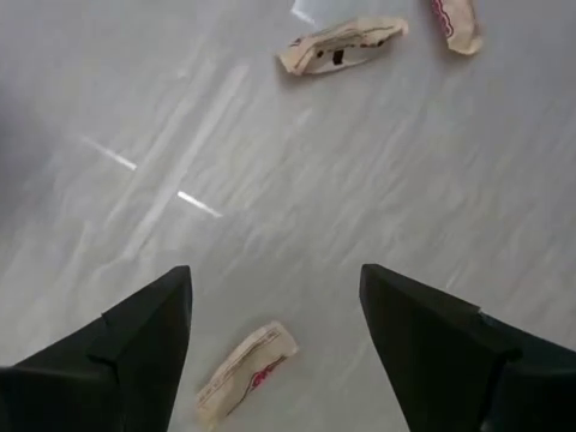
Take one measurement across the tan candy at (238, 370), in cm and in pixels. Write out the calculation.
Actual span ≈ 2.6 cm
Opposite edges: (226, 357), (254, 388)
Apparent span = sqrt((254 - 226)^2 + (388 - 357)^2) = 42 px
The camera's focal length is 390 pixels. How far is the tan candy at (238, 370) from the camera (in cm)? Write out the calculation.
Distance from the camera = focal length * actual span / apparent span = 390 * 2.6 / 42 = 24.1 cm
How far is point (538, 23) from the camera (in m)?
0.260
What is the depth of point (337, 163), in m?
0.251
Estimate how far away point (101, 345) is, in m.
0.063
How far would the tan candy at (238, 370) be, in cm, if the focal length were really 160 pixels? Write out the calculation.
Distance from the camera = focal length * actual span / apparent span = 160 * 2.6 / 42 = 9.9 cm
